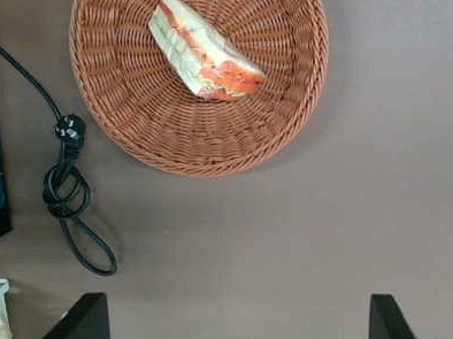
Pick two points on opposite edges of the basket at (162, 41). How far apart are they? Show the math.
Actual size: about 28.8 cm
Edge pixels: (70, 41), (328, 41)
Size in pixels = 328 - 70 = 258 px
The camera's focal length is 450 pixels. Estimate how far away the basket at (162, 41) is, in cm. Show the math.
Depth = focal length * actual size / size in pixels = 450 * 28.8 / 258 = 50.2 cm
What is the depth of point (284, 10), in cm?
52.3
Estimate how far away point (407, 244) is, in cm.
60.6
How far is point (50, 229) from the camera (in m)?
0.62
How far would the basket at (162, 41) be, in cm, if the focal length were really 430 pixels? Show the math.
Depth = focal length * actual size / size in pixels = 430 * 28.8 / 258 = 48.0 cm
